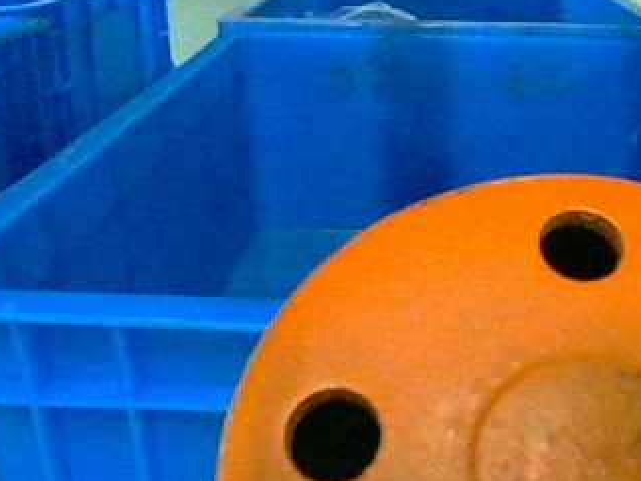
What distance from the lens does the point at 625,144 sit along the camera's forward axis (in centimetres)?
59.2

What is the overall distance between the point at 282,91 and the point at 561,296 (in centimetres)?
54.9

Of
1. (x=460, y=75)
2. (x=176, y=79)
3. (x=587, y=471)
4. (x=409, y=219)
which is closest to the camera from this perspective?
(x=587, y=471)

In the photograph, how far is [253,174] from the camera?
0.627 metres

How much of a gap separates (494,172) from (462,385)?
55.9cm

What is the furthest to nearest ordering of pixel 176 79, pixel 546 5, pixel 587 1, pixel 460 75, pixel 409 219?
pixel 546 5 → pixel 587 1 → pixel 460 75 → pixel 176 79 → pixel 409 219

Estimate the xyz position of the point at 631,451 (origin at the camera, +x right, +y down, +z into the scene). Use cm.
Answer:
(2.5, 1.7, 6.3)

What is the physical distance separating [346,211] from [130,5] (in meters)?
0.438

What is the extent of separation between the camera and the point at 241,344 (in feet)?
0.693

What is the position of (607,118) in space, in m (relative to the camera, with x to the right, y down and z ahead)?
(0.214, -0.091, 0.587)

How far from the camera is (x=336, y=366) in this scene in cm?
7.2

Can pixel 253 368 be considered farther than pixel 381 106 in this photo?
No

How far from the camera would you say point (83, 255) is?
0.327 metres

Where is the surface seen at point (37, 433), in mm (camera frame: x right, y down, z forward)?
(-75, 52, 228)

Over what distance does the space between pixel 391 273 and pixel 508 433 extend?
0.064 feet

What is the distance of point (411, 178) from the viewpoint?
62.2 centimetres

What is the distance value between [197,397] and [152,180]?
0.205 metres

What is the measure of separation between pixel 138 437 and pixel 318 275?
156 millimetres

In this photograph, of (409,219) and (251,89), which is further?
(251,89)

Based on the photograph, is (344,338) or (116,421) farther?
(116,421)

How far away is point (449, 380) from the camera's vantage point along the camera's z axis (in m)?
0.069

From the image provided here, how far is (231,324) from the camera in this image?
20.4 centimetres

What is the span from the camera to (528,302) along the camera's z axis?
2.83 inches
